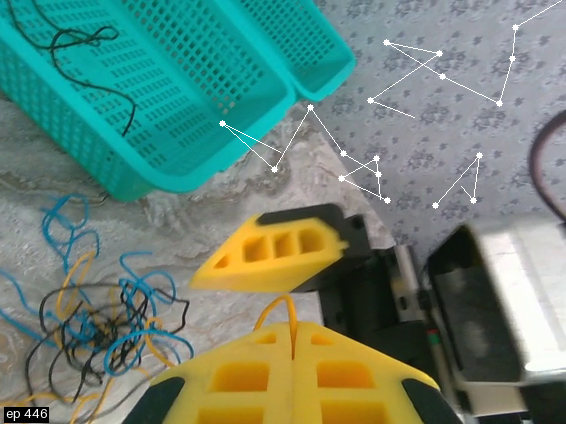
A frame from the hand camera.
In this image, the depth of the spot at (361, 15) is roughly 24.0 inches.
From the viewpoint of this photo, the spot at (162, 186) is 9.6 inches away.
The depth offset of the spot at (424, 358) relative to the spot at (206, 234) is -9.7 inches.
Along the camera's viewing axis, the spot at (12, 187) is 10.9 inches out.
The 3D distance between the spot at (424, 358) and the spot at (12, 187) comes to 12.6 inches.
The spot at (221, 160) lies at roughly 11.6 inches from the camera.
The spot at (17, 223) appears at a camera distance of 10.5 inches.
